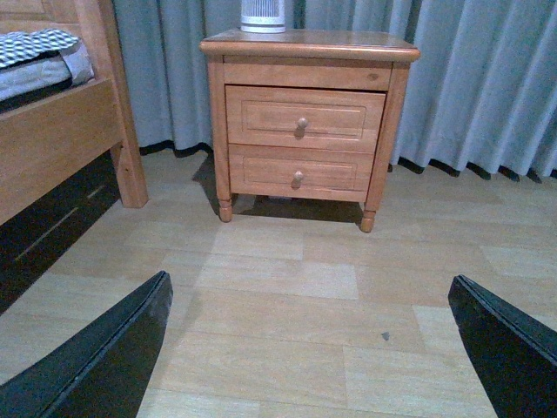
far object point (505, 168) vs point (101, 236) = point (505, 168)
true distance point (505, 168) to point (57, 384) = 167.5 centimetres
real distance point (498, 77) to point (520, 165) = 34.9 centimetres
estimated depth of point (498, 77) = 110.8 centimetres
